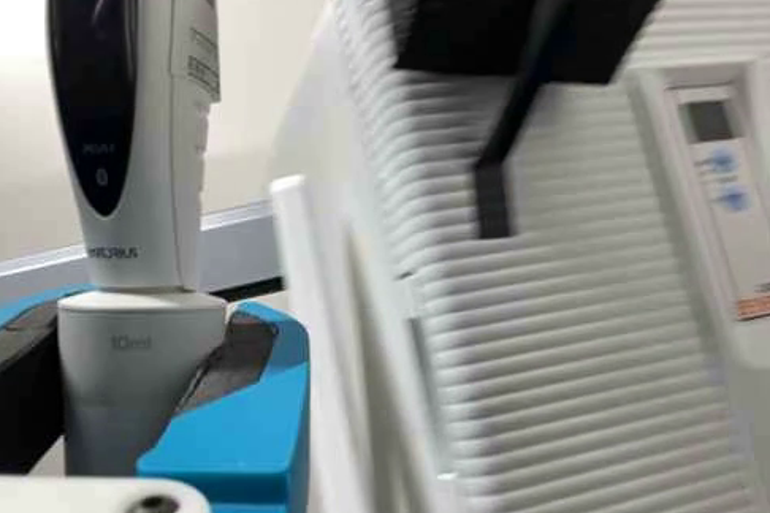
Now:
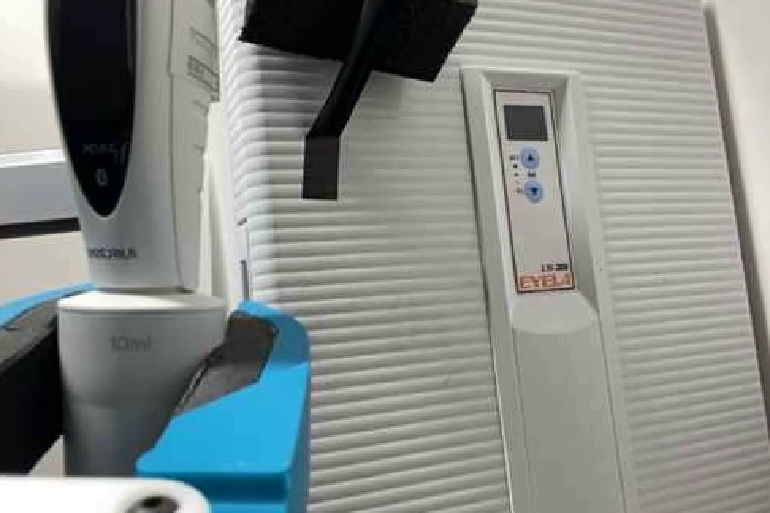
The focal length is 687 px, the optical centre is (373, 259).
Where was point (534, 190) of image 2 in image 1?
[733, 198]
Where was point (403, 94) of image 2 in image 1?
[569, 105]
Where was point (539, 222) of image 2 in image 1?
[746, 235]
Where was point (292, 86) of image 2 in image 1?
[448, 113]
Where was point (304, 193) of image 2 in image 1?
[480, 234]
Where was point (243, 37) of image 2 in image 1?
[398, 63]
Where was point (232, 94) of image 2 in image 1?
[378, 133]
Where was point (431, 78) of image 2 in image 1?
[605, 83]
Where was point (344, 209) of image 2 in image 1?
[524, 246]
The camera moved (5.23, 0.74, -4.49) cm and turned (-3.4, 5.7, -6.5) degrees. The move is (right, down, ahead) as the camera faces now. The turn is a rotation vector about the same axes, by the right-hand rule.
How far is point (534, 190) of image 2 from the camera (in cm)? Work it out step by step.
Match in image 1: (733, 198)
Lens distortion: small
Corrected for the turn = (733, 198) rotated by (3.4, -5.7, 6.5) degrees = (658, 196)
Parallax in x = 658 - 534 = 124 px
Pixels from centre = 658 - 373 = 285 px
Depth = (focal length * move right - pixels from centre * move ahead) / parallax = (687 * 5.23 - 285 * (-4.49)) / 124 = (3593.01 - (-1279.65)) / 124 = 4872.66 / 124 = 39.3 cm
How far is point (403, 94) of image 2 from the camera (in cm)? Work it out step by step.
Match in image 1: (569, 105)
Lens distortion: small
Corrected for the turn = (569, 105) rotated by (3.4, -5.7, 6.5) degrees = (517, 85)
Parallax in x = 517 - 403 = 114 px
Pixels from centre = 517 - 373 = 144 px
Depth = (focal length * move right - pixels from centre * move ahead) / parallax = (687 * 5.23 - 144 * (-4.49)) / 114 = (3593.01 - (-646.56)) / 114 = 4239.57 / 114 = 37.2 cm
